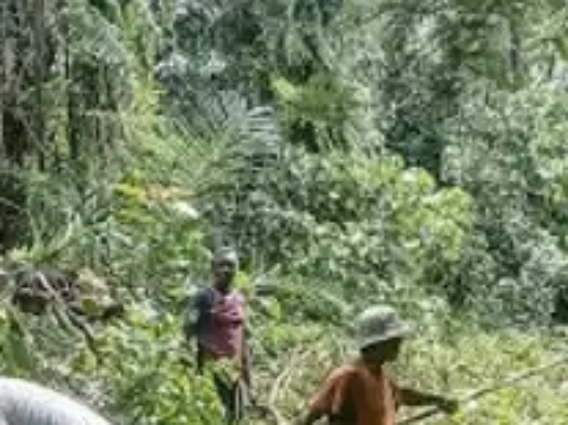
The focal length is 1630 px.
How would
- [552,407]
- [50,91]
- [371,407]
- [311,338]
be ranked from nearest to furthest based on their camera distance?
1. [371,407]
2. [50,91]
3. [311,338]
4. [552,407]

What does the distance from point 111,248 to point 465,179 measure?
11.0 meters

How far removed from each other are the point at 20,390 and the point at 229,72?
1059 centimetres

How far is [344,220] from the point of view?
15.6 metres

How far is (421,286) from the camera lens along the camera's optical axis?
16.8 m

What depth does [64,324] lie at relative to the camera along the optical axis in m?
7.53

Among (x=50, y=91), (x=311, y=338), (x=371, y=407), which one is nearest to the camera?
(x=371, y=407)

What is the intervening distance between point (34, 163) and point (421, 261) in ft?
23.0

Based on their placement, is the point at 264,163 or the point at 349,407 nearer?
the point at 349,407

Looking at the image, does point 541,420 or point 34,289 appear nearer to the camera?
point 34,289

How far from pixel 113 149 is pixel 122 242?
1.54m

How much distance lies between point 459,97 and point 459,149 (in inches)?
26.1

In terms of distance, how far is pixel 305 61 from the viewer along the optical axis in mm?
15294

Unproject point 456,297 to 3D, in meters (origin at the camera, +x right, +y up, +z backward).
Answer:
(1.93, -0.96, -18.42)

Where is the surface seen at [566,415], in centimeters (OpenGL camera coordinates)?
(241, -174, -1411)

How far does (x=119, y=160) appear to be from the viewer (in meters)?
10.9

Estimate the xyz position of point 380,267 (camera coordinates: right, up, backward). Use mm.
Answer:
(906, -521, -15528)

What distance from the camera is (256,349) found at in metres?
11.5

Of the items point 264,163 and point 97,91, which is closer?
point 97,91

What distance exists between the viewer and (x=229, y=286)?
9.72m

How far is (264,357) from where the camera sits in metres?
11.6

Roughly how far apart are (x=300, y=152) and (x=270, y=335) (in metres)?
3.86

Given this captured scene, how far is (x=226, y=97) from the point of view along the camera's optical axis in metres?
14.5
